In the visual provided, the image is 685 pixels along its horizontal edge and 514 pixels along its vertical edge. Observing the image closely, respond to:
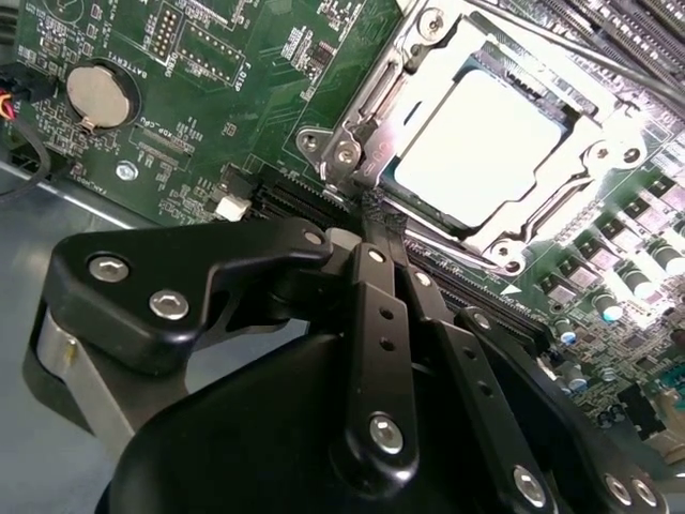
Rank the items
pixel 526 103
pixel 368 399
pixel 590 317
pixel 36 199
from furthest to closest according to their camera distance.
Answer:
1. pixel 590 317
2. pixel 36 199
3. pixel 526 103
4. pixel 368 399

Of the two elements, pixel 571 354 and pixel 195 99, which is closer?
pixel 195 99

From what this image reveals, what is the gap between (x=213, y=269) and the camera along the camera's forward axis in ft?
0.280

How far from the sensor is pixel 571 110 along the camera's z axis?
132mm

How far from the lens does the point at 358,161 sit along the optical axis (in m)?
0.144

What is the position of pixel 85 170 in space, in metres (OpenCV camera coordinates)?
(-0.096, -0.032, 0.158)

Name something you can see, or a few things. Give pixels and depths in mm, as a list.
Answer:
- cpu cover (599, 133): 134 mm

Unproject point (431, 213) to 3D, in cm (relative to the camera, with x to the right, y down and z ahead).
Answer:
(3.3, -1.5, 15.6)

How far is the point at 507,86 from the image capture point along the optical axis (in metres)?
0.126

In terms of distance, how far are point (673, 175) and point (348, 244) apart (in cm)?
11.6

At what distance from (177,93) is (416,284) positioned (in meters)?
0.100

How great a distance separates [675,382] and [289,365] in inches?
8.13

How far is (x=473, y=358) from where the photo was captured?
0.092m

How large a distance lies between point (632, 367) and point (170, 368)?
212 millimetres

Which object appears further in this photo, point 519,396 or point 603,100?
point 603,100

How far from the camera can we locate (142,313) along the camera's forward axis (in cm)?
6.8

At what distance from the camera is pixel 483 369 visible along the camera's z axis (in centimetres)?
8.9

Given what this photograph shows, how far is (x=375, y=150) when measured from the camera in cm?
14.0
